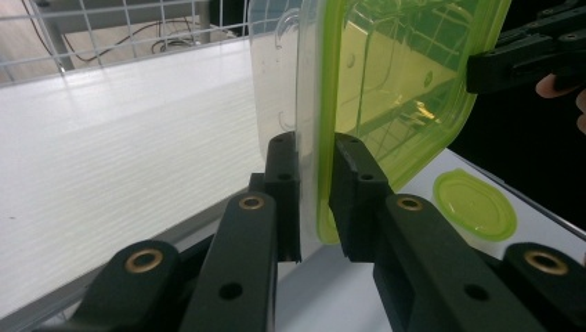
Query: With pixel [390, 133] as zero, what's the depth of pixel [368, 309]?
Result: 5.0 in.
Query: How distant is pixel [105, 127] from pixel [368, 309]?
Result: 12.0 in.
Query: What's the depth to pixel [105, 127]?
Result: 7.1 in.
Query: Tell me the distance from the viewpoint to pixel [67, 118].
Result: 7.1 in.
Query: Quick one: depth of pixel [94, 123]?
Result: 7.1 in.
Query: Which is closer: pixel [308, 152], pixel [100, 306]?
Result: Pixel [100, 306].
Query: How far does pixel [100, 306] sit from pixel [94, 123]?
Result: 6.5 in.
Query: Next, the distance between pixel [390, 133] and pixel [308, 152].
Result: 4.7 in.
